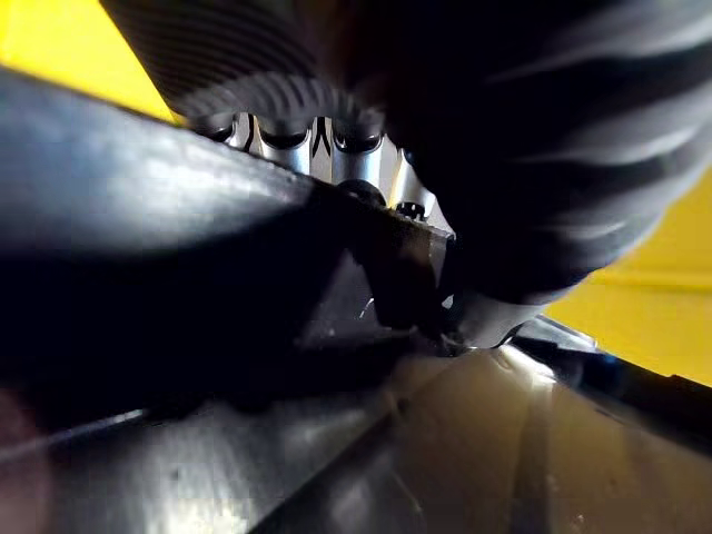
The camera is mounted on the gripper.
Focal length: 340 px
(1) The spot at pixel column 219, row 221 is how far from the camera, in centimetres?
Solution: 6.5 cm, roughly.
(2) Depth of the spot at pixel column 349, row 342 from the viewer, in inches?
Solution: I'd estimate 3.9 in.
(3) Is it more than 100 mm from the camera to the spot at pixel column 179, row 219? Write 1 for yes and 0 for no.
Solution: 0
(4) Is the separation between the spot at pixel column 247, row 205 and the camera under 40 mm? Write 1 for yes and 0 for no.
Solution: 0
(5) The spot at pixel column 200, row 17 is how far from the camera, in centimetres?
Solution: The camera is 6.1 cm from the spot at pixel column 200, row 17.
